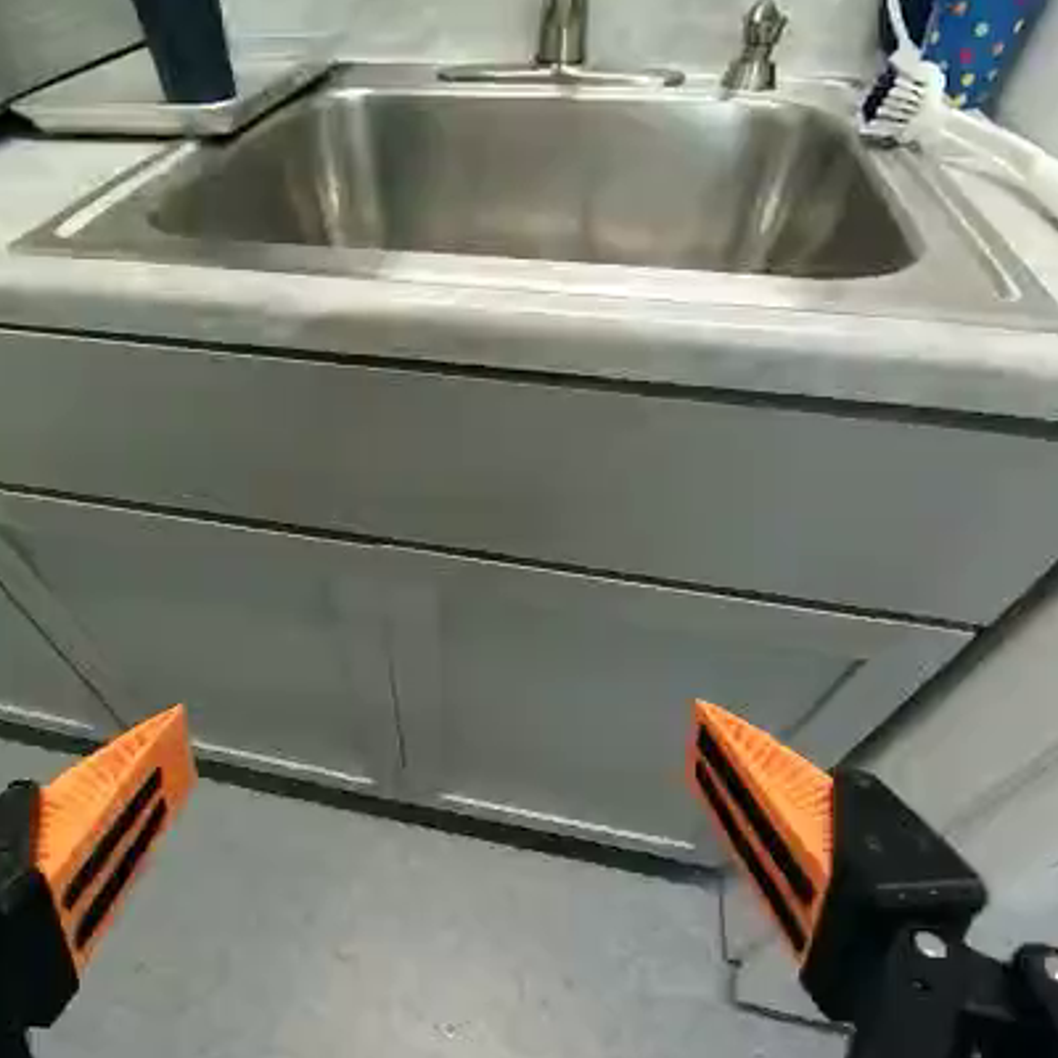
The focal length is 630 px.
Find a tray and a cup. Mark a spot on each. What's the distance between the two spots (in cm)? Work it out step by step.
Tray: at (273, 85), depth ≈ 59.0 cm
Cup: at (175, 14), depth ≈ 56.0 cm
Gap across the image ≈ 9.3 cm
Depth gap = 59.0 − 56.0 = 3.0 cm
Straight-line distance = √(gap across the image² + depth gap²) = √(9.3² + 3.0²) = 9.8 cm
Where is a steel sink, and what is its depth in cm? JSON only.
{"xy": [543, 186], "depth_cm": 70.1}
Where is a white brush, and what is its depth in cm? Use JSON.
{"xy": [1046, 181], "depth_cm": 40.4}
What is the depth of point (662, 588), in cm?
48.1
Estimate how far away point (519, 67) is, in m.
0.67
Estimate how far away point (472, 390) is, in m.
0.38
